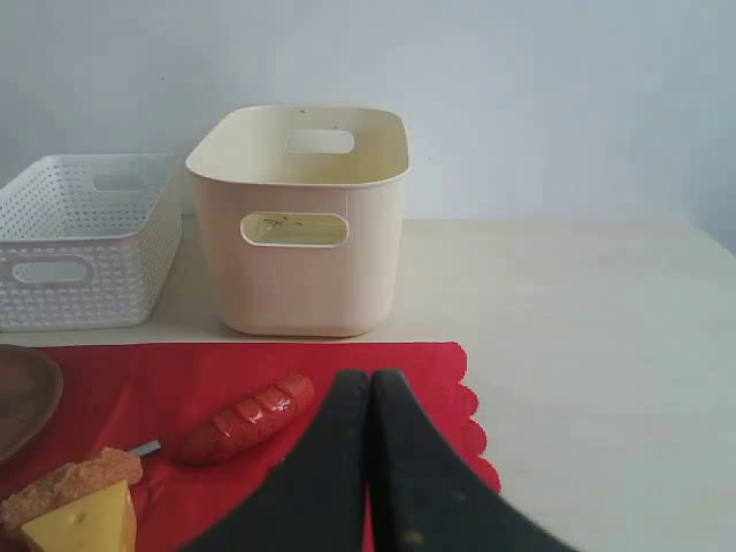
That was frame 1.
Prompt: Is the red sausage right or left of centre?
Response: left

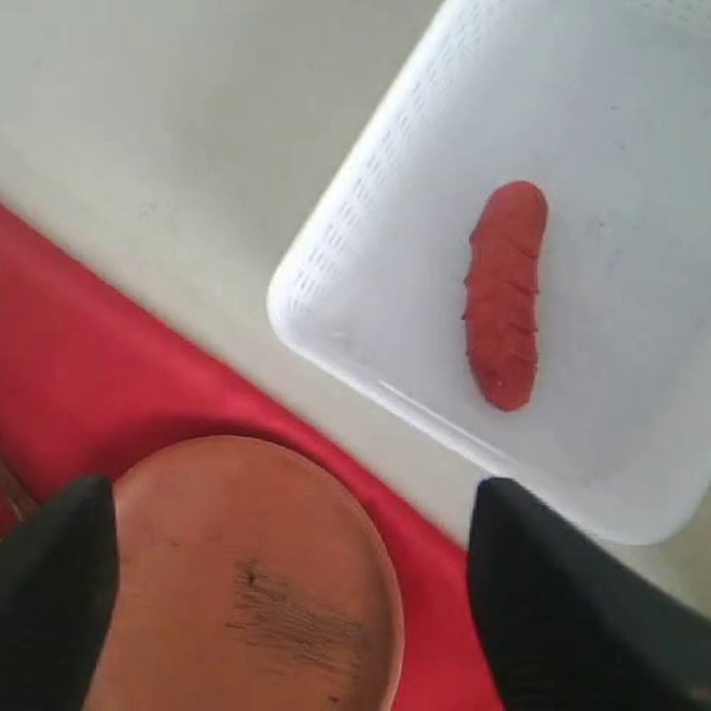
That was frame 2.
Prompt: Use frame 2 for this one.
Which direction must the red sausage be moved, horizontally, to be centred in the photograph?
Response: left

